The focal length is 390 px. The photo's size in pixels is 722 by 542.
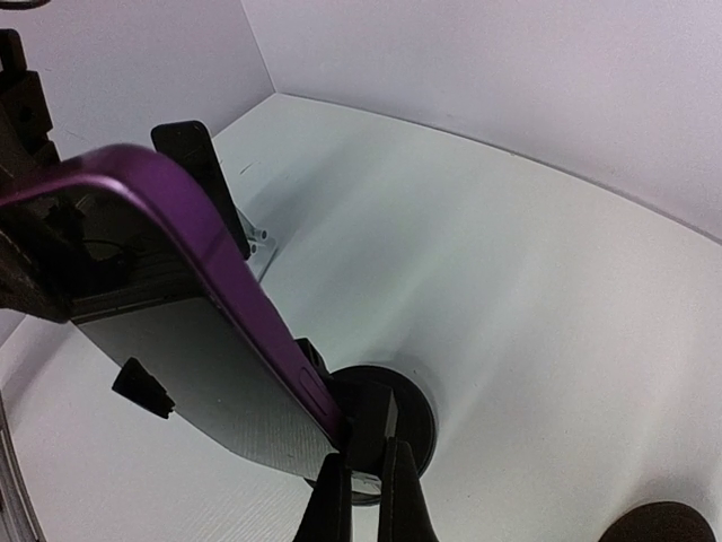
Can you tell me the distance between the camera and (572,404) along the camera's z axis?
0.26 metres

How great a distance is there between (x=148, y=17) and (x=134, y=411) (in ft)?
1.85

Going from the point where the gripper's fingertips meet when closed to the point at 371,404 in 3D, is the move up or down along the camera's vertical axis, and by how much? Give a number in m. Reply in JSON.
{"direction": "up", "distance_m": 0.017}

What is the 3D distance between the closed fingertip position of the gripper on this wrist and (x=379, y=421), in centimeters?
1.6

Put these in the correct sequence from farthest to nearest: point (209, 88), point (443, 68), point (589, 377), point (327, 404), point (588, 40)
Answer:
point (209, 88)
point (443, 68)
point (588, 40)
point (589, 377)
point (327, 404)

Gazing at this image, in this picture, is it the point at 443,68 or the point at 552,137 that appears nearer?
the point at 552,137

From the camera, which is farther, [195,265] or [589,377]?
[589,377]

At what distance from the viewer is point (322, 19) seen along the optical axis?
19.66 inches

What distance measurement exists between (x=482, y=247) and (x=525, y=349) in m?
0.11

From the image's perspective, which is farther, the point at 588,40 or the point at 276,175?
the point at 276,175

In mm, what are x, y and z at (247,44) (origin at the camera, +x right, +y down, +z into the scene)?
(-197, -424, 623)

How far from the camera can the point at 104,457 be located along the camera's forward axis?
1.027ft

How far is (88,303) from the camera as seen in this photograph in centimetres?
6.7

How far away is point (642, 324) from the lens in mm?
278

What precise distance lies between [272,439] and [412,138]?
462 mm

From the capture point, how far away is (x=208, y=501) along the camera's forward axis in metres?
0.27

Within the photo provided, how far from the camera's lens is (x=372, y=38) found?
47.5 cm

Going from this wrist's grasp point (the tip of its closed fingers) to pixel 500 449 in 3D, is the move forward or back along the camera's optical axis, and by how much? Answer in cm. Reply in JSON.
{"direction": "forward", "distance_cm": 16.2}

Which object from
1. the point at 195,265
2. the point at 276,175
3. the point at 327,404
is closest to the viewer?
the point at 195,265

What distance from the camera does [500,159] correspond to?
43.8cm

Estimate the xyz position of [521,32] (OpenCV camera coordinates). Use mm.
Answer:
(181, -257, 336)

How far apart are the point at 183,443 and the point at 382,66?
1.745ft

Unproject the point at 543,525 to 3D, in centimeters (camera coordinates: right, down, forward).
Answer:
(13.5, 18.1, 21.3)

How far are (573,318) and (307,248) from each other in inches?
10.94

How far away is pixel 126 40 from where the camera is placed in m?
0.45

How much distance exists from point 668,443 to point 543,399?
0.390 feet

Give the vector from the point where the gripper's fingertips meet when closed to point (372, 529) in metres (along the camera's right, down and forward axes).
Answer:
(0.015, 0.136, 0.148)
